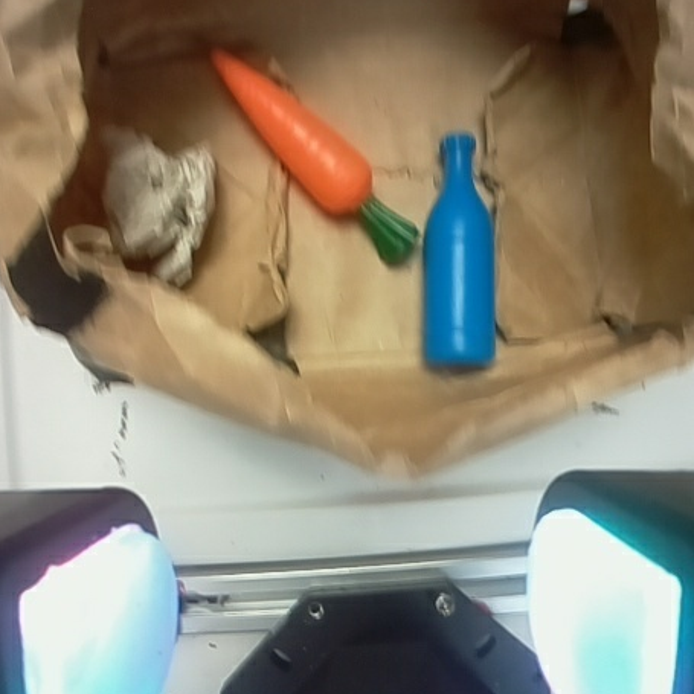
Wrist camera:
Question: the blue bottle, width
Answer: roughly 31 millimeters

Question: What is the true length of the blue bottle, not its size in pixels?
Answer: roughly 109 millimeters

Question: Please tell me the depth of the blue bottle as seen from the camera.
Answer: roughly 224 millimeters

